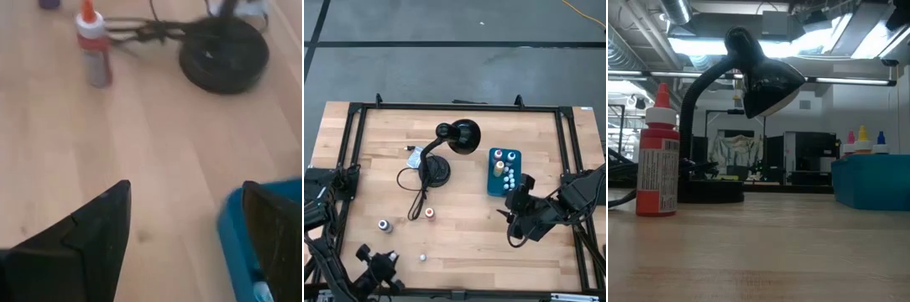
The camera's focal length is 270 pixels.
Query: Before grasping the teal box at [299, 188], should you move the gripper right?
Result: Yep.
Query: How much reach is still needed along the approach axis to get level with the teal box at [299, 188] (cm)? Reply in plain English.
Result: 15.6 cm forward.
